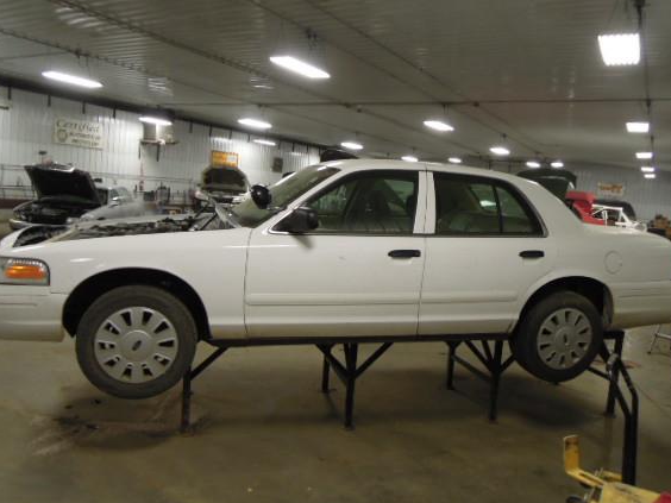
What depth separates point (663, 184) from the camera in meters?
24.7

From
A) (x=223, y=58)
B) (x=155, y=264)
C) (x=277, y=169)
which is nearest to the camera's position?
(x=155, y=264)

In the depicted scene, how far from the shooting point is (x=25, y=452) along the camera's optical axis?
2.85 meters

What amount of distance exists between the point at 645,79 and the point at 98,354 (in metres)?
9.80

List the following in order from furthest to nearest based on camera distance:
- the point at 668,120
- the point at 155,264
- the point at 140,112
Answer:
the point at 140,112
the point at 668,120
the point at 155,264

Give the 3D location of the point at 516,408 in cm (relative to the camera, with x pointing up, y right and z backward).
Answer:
(-121, 140, -397)

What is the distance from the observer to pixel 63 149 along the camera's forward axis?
15.1 meters

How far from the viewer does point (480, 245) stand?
10.6 ft

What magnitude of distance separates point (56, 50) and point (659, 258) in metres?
11.1

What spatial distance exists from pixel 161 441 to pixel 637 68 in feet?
29.6

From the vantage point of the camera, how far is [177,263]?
2831 mm

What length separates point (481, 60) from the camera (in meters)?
8.76

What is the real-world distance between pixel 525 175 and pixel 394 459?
9.13 m

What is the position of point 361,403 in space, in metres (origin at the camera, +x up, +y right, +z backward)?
(-1.14, 0.19, -3.86)

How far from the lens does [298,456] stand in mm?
3024

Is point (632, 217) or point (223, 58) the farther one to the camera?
point (632, 217)

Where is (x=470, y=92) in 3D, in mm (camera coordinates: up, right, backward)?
(3511, 2973, -11285)

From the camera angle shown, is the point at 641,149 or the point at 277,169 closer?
the point at 641,149

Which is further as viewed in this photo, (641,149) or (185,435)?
(641,149)

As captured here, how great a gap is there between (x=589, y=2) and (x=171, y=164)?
49.9 feet

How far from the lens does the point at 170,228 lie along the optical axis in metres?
3.09

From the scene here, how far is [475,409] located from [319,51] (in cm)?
691

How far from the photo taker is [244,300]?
2.91 meters
